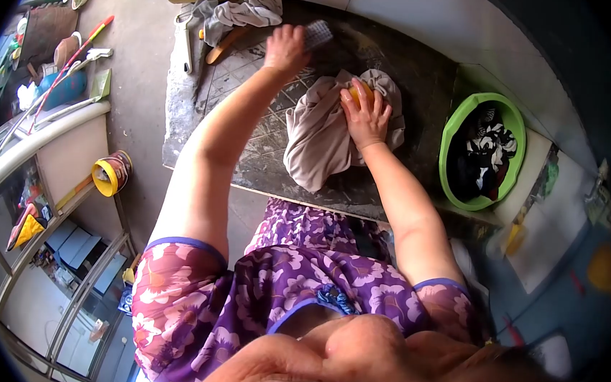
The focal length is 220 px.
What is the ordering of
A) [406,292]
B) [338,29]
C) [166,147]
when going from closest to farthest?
[406,292] < [338,29] < [166,147]

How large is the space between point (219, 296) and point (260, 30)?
0.53 m

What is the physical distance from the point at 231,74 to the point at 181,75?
0.437ft

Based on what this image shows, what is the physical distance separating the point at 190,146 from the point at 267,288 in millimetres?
213

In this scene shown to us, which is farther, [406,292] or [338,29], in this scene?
[338,29]

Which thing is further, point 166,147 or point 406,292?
point 166,147

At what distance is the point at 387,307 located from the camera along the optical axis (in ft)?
0.67

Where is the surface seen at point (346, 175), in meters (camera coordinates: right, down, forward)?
(0.101, -0.038, 0.547)

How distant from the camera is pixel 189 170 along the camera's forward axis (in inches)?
9.99

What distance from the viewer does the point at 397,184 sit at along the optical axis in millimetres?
354

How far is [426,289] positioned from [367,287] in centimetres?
7.2

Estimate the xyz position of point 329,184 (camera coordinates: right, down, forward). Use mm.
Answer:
(61, -17, 562)

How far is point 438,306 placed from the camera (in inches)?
7.22

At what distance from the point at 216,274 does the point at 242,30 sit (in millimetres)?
512

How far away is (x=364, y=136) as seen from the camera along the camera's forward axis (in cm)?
44.7

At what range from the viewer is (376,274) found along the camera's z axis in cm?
25.5

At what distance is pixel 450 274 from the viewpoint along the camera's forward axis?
0.22 metres

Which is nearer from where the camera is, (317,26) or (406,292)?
(406,292)

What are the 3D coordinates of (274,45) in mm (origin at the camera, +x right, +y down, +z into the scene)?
(-62, -291, 370)

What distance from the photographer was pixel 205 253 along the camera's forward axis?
198 millimetres

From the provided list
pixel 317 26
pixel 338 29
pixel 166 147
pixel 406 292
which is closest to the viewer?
pixel 406 292

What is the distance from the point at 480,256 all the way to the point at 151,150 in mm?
2238

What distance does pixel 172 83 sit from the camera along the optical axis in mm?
445
